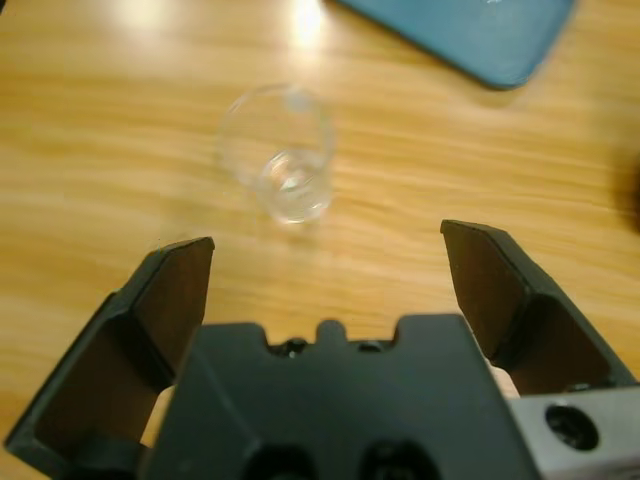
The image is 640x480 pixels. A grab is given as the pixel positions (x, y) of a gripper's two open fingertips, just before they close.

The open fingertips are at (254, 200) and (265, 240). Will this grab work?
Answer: No

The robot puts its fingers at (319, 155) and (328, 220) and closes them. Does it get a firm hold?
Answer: No

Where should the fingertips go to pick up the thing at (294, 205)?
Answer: [[298, 185], [315, 217]]

